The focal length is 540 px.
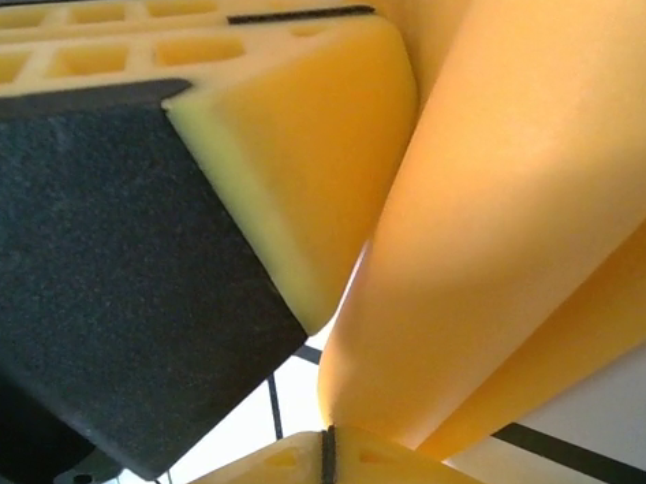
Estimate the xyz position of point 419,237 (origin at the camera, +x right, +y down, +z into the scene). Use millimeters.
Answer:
(13, -1, 71)

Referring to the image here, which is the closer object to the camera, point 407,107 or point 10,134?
point 10,134

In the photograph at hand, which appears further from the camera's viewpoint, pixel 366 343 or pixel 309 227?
pixel 366 343

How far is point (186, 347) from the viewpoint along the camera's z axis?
0.212 ft

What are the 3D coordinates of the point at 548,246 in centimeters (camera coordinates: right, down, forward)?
(2.5, 0.1, 6.1)

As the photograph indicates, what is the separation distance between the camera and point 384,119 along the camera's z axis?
2.84 inches

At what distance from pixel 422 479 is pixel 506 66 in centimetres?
5.2

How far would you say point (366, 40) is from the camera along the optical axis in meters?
0.07

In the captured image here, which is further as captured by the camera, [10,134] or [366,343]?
[366,343]

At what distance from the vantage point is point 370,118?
69 millimetres

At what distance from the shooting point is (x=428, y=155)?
68 mm

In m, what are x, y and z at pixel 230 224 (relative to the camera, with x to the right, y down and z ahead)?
(-0.010, -0.002, 0.057)

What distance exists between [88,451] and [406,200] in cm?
6.2

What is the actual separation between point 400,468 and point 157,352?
37mm

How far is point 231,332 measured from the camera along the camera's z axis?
0.07 meters

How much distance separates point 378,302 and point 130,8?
5.6 cm

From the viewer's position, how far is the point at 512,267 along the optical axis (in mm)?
65

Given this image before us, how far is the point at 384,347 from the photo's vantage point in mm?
83

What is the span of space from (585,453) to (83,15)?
0.302ft

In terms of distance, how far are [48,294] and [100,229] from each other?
10mm

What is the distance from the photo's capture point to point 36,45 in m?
0.06
